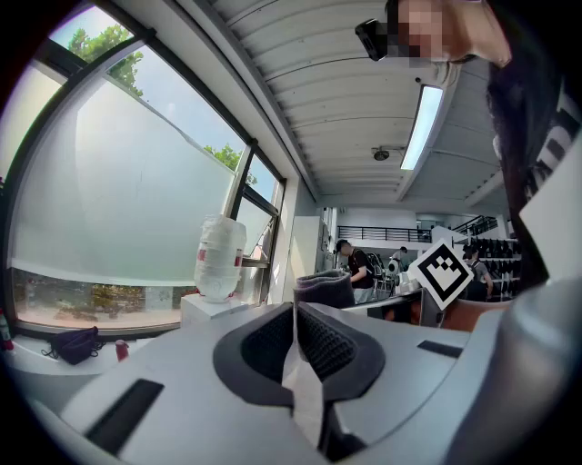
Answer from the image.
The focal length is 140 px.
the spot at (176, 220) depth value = 0.92 m
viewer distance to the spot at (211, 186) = 1.19 m
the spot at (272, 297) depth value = 1.90 m
